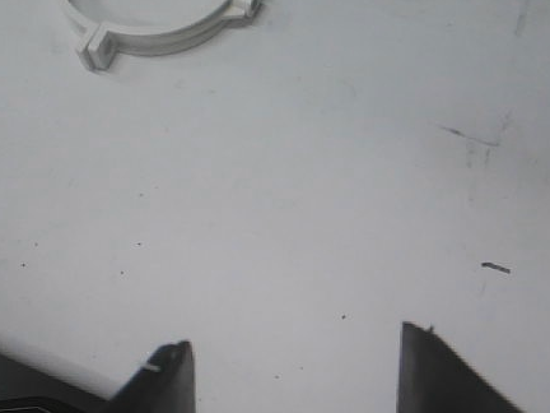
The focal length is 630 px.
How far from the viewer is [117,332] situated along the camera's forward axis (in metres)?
0.328

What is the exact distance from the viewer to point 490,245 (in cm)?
34.2

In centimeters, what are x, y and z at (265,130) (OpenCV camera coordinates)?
(-0.6, -4.5, 36.9)

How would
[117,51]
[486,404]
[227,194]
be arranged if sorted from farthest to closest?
[117,51] → [227,194] → [486,404]

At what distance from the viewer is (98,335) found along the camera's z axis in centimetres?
32.7

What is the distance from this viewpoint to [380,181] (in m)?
0.357

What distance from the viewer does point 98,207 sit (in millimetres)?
353

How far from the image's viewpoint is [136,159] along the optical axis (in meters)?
0.363

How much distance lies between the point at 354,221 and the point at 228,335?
0.306 ft

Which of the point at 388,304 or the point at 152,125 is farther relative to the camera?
the point at 152,125

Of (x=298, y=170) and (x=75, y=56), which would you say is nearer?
(x=298, y=170)

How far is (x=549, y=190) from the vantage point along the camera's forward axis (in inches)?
13.90

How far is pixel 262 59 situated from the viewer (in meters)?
0.387

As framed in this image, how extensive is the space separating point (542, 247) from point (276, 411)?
168 millimetres

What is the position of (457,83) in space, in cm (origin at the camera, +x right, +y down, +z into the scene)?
(11.0, -7.4, 37.8)

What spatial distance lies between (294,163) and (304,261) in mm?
59

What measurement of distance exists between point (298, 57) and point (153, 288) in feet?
0.540

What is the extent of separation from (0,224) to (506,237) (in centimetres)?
27.8

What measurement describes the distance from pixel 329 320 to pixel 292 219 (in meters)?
0.059

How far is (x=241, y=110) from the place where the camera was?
1.228 feet

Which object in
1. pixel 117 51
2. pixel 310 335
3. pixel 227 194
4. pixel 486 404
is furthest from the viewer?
pixel 117 51

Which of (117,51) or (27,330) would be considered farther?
(117,51)

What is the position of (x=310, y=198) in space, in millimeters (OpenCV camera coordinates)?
(20, -5, 354)
